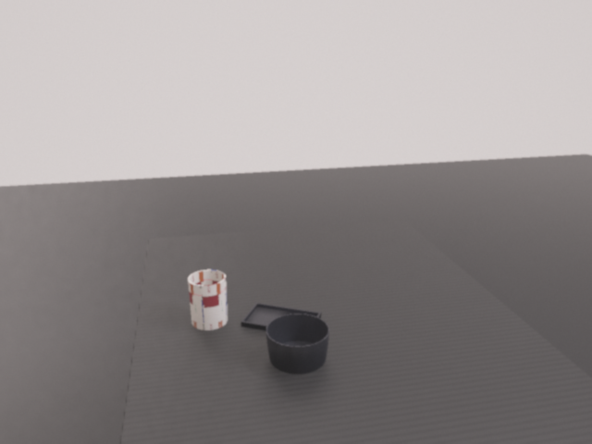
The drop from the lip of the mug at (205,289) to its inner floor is 9.7 centimeters.
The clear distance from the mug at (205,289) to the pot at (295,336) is 13.8 centimeters.
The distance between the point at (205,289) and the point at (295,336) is 20.5 centimeters.
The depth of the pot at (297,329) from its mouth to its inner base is 5.9 centimeters.
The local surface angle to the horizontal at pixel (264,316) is 0°.
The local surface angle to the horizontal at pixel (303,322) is 87°.
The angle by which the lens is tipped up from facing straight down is 70°.
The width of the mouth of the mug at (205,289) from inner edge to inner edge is 7.3 centimeters.
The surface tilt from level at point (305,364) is 83°.
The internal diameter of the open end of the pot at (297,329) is 11.6 centimeters.
